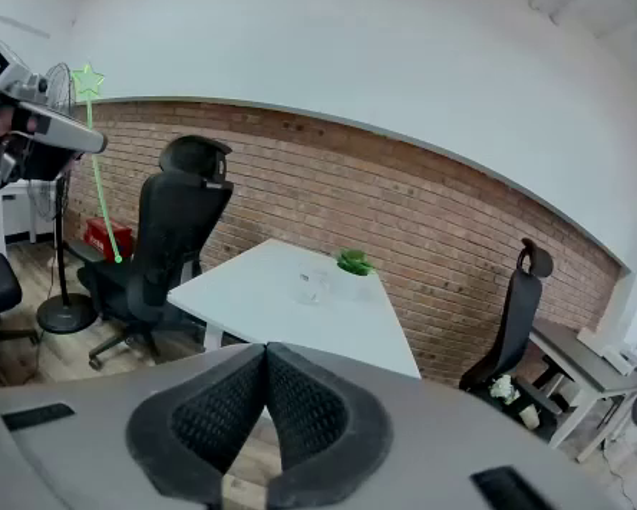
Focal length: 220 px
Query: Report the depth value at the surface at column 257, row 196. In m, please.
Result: The camera is 1.151 meters from the surface at column 257, row 196.
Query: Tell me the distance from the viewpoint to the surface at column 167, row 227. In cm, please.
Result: I'd estimate 67.0 centimeters.
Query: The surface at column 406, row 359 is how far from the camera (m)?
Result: That's 0.509 meters.
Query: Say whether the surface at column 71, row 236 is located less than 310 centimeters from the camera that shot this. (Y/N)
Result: Y.
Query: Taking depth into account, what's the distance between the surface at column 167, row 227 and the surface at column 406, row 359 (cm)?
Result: About 86.7 centimeters, straight-line.
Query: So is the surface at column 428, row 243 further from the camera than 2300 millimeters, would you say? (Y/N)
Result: N.
